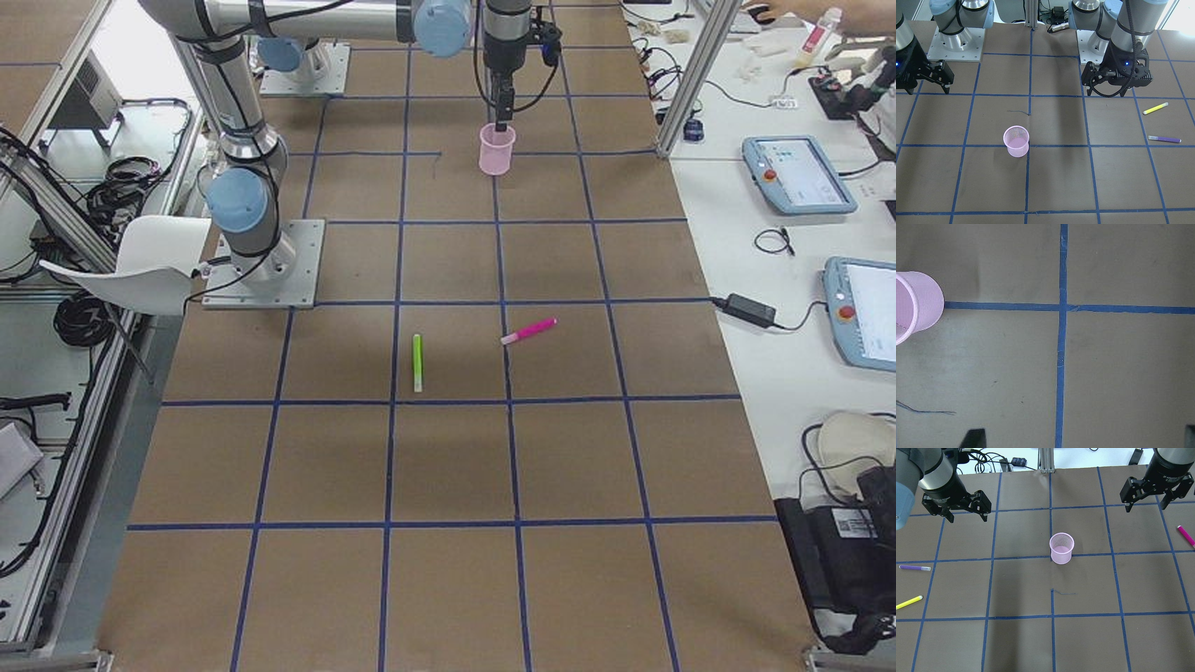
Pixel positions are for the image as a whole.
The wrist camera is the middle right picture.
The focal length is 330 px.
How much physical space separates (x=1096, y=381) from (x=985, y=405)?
0.164 metres

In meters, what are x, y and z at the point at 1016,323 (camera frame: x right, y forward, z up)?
(-0.040, 0.461, 0.018)

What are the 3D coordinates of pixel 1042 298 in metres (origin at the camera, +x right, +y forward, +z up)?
(-0.004, 0.452, 0.053)

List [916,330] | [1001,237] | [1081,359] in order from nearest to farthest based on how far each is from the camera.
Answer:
[916,330] < [1001,237] < [1081,359]

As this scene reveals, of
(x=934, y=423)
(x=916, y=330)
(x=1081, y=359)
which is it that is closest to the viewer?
(x=916, y=330)

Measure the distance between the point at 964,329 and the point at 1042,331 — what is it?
0.110m

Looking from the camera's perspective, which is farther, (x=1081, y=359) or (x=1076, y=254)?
(x=1081, y=359)

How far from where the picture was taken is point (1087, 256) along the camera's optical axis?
437 mm

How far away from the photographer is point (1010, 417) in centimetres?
49.0

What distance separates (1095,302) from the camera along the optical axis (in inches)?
17.70

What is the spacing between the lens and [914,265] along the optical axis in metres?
0.451

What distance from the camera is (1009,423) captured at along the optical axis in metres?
0.492

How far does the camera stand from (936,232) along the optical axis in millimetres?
440

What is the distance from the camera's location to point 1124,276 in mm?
440

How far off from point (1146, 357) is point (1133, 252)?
5.87 inches

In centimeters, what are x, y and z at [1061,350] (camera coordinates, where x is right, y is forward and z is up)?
(2.2, 46.6, -2.1)

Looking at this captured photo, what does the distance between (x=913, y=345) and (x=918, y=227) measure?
0.538 ft

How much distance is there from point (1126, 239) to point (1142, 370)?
0.186 m

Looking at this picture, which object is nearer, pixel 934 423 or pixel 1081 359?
pixel 1081 359

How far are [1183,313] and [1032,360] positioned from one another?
22.2 centimetres

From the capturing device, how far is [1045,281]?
44.7 cm

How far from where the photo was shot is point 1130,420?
1.583ft

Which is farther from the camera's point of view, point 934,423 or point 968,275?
point 934,423
